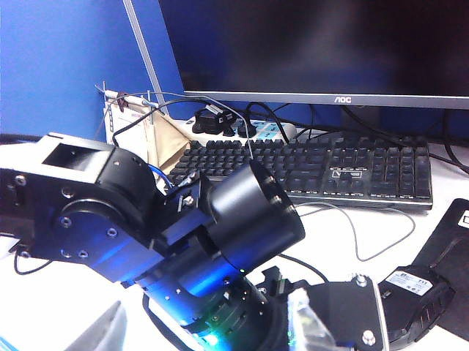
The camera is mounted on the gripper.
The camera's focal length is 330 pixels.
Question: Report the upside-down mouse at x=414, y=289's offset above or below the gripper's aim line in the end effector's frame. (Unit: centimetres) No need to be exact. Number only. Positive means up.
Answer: -18

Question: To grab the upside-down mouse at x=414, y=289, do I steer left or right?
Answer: right

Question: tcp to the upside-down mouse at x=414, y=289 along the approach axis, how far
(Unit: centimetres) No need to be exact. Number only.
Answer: 16

